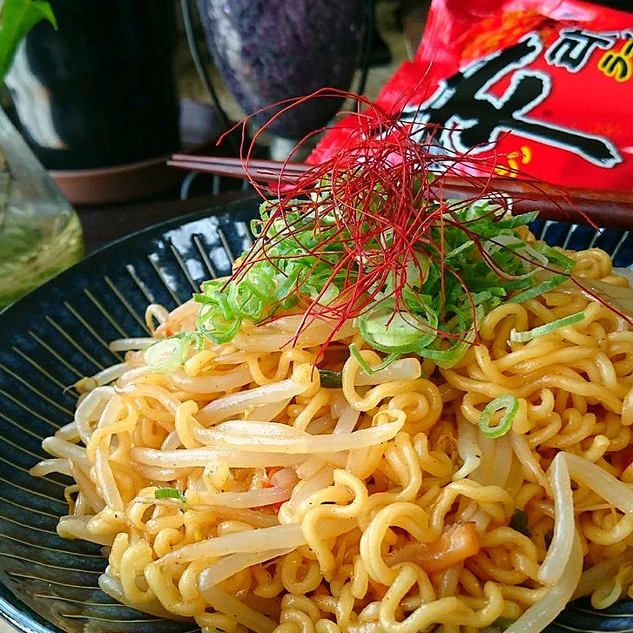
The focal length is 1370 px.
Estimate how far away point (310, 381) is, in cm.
39.9
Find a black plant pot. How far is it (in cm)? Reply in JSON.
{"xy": [95, 53], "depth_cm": 62.5}
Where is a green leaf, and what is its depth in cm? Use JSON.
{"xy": [16, 25], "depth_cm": 51.1}
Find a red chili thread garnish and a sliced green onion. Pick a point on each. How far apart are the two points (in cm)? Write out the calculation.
Red chili thread garnish: at (378, 203), depth ≈ 42.2 cm
Sliced green onion: at (398, 329), depth ≈ 39.3 cm
Gap in the image plane ≈ 3.8 cm
Depth gap = 42.2 − 39.3 = 2.9 cm
Straight-line distance = √(gap in the image plane² + depth gap²) = √(3.8² + 2.9²) = 4.8 cm
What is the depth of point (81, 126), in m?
0.641
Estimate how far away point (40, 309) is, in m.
0.470
